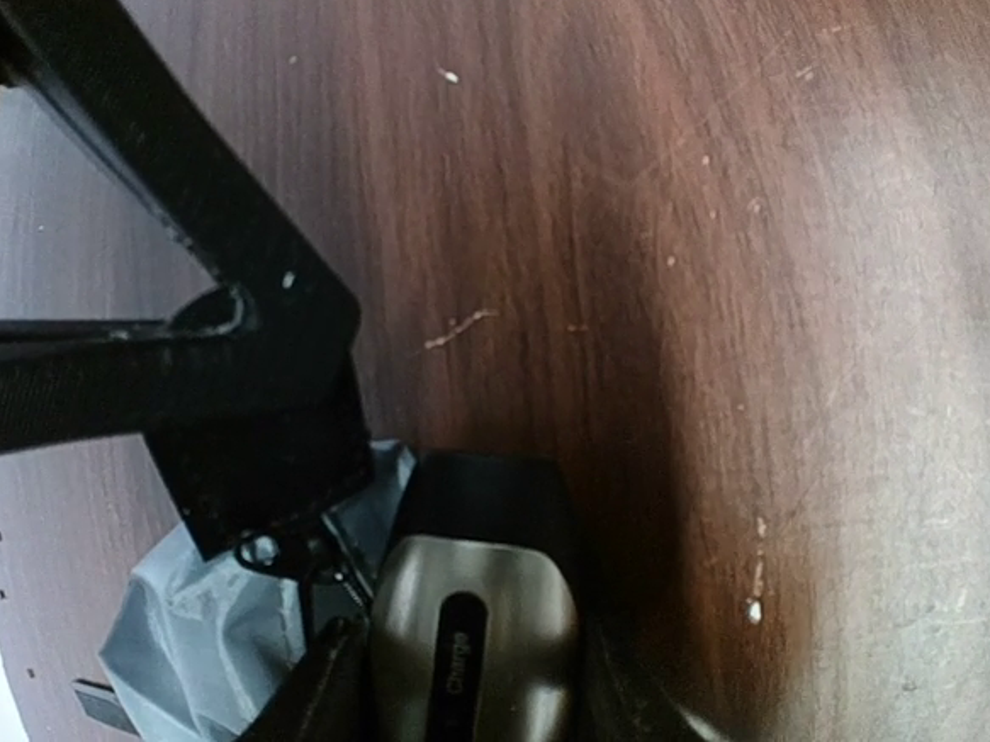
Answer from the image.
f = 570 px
- left/right distance from the fingertips to the black-and-silver hair clipper
- 0.1 centimeters to the right, approximately.
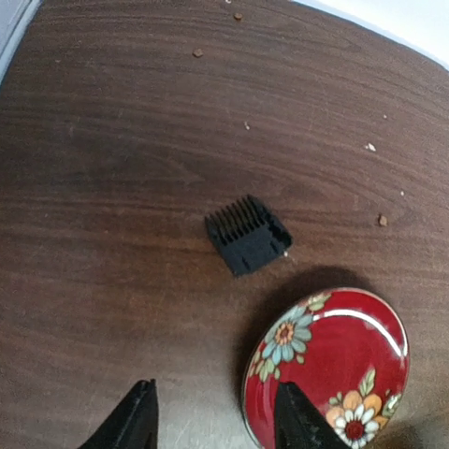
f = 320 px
- left/right distance from the fingertips to the comb at (247, 234)
- 2.3 centimeters to the right, approximately.
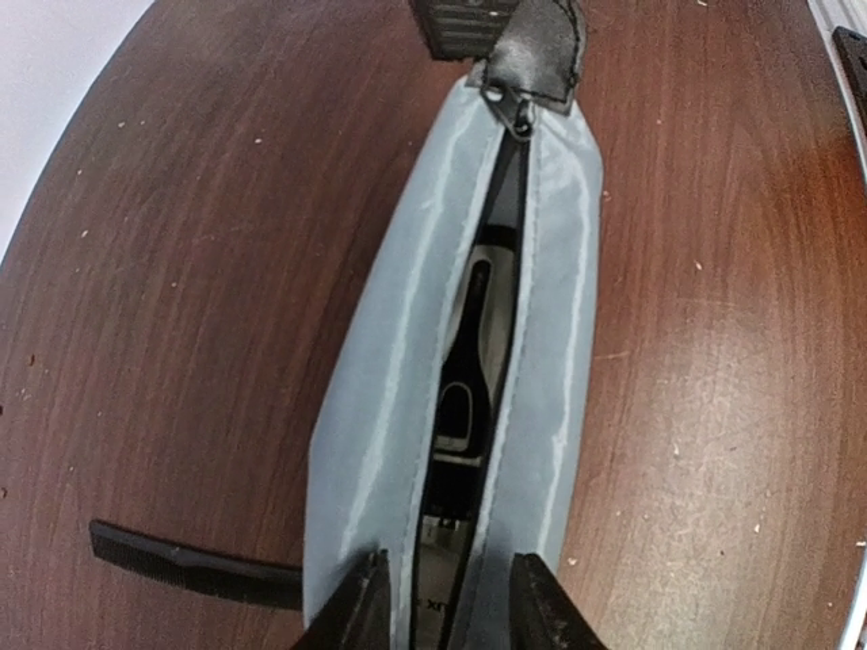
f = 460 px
- left/right distance from the fingertips to the slim black comb at (224, 576)
- 11.5 centimeters to the left, approximately.
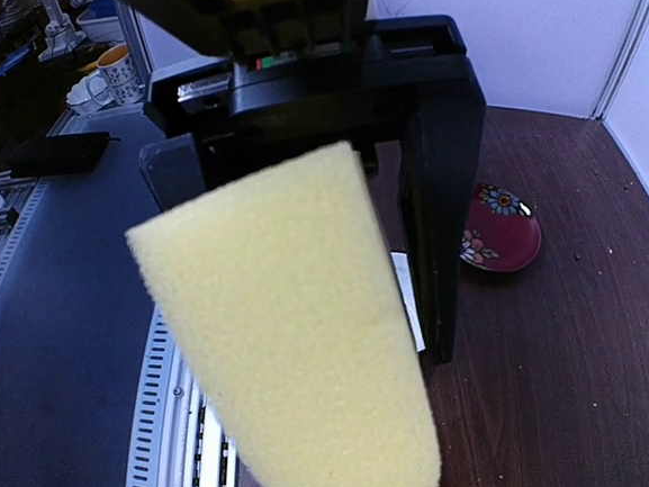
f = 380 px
- left/right distance from the fingertips to the yellow sponge
- 2.0 centimeters to the left, approximately.
